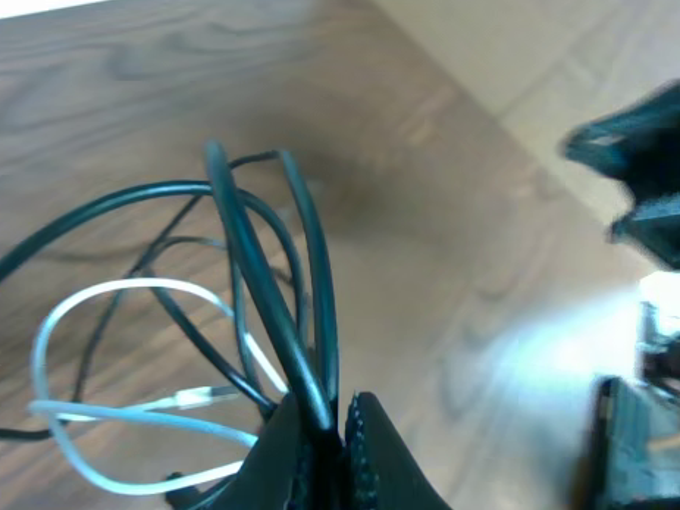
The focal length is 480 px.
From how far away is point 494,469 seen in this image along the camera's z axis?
455 mm

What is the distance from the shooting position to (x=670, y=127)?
25.9cm

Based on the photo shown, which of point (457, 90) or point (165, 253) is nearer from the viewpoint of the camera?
point (165, 253)

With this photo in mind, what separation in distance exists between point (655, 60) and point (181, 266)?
752 mm

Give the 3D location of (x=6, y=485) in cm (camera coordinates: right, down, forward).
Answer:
(-19.1, 13.2, 26.8)

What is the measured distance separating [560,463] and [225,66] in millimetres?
578

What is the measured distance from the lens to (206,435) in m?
0.34

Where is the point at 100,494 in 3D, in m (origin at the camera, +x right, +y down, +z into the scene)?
(-0.147, 0.147, 0.289)

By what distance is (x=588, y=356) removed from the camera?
63.2cm

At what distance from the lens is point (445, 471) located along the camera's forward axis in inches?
16.77

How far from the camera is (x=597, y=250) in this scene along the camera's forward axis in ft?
2.64

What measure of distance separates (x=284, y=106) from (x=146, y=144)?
0.19 metres

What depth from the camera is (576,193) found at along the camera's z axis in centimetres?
87.4

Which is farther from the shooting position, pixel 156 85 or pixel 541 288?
pixel 541 288

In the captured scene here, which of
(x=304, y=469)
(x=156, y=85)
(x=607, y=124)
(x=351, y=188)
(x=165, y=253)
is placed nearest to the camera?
(x=304, y=469)

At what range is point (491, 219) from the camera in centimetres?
68.7

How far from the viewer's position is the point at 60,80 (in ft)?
1.41

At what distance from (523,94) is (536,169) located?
0.13 meters

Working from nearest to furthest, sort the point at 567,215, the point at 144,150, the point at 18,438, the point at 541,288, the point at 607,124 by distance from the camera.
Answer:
the point at 607,124 → the point at 18,438 → the point at 144,150 → the point at 541,288 → the point at 567,215

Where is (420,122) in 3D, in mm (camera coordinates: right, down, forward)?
(122, -200, 724)

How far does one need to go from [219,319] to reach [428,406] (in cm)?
21.3

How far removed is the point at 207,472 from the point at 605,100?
2.621ft
